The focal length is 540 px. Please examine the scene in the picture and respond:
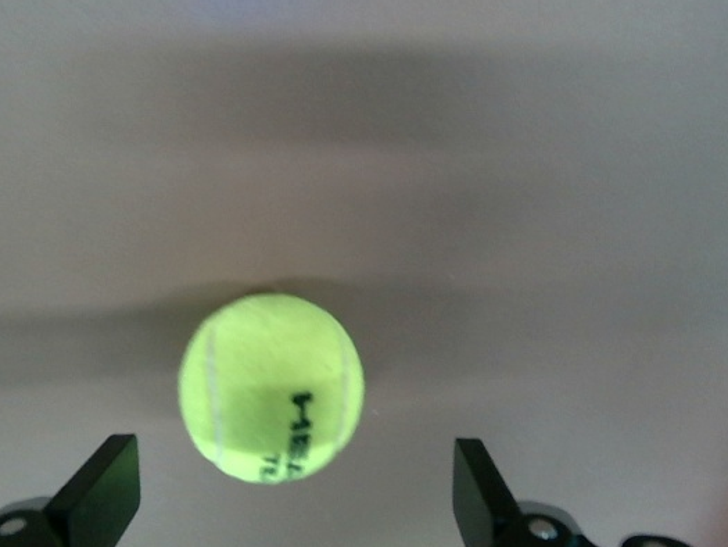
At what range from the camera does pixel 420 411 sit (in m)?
0.266

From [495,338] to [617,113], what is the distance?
110 millimetres

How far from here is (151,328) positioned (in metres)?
0.209

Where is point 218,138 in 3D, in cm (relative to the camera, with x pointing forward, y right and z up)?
(18.3, -5.1, 4.7)

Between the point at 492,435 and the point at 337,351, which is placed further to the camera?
the point at 492,435

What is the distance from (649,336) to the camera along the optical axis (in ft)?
0.926

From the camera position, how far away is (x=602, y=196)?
23.5 centimetres

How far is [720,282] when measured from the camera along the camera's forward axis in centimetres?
27.7

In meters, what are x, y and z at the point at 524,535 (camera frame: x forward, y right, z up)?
(0.106, 0.031, -0.050)

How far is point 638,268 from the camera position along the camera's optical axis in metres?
0.259

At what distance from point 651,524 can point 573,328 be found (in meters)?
0.189

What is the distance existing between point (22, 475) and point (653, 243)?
300 mm

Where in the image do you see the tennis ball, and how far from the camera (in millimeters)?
(271, 386), 170 millimeters

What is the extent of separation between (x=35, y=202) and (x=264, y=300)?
8.5cm

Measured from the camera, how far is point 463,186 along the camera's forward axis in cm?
21.5

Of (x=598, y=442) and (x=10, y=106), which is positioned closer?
(x=10, y=106)

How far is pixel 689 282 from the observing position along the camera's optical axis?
272 mm
